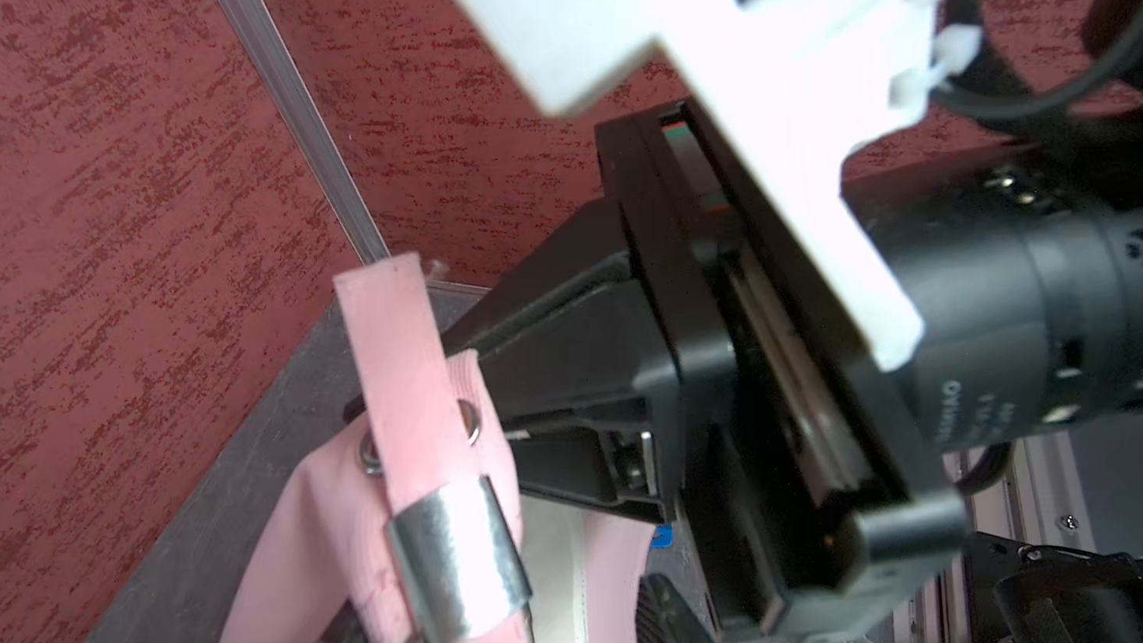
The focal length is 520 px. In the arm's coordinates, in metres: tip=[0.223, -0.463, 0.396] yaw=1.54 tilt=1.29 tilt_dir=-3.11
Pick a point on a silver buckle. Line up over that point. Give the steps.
Silver buckle: pixel (457, 575)
Where the gripper would land: (512, 602)
Error right in the image ≈ -0.003 m
Error up in the image ≈ -0.003 m
Image right, in the arm's axes = (cos(yaw), sin(yaw)) = (cos(1.54), sin(1.54)) = (0.031, 1.000)
Image up, in the arm's axes = (-sin(yaw), cos(yaw)) = (-1.000, 0.031)
Move = error right × image right + error up × image up = -0.003 × (0.031, 1.000) + (-0.003) × (-1.000, 0.031) = (0.003, -0.003) m
Target = tip + move = (0.223, -0.463) + (0.003, -0.003) = (0.226, -0.466) m
Length of the move = √(0.003² + (-0.003)²) = 0.004 m
Lined up to begin with (within 0.02 m)? 0.004 < 0.02, so yes
